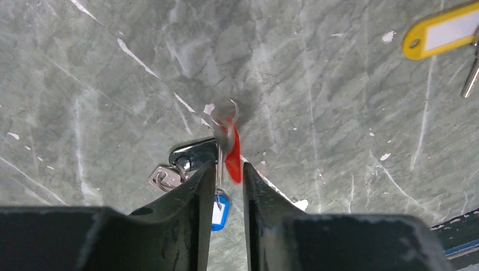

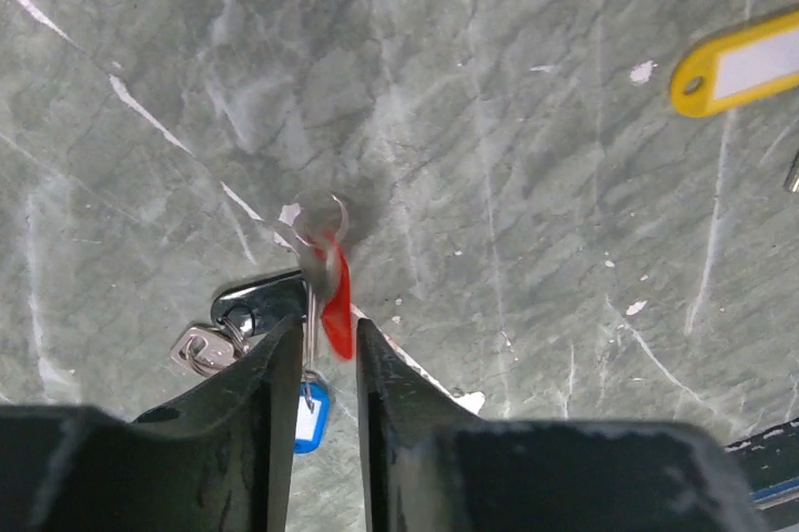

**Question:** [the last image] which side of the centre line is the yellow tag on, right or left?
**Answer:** Right.

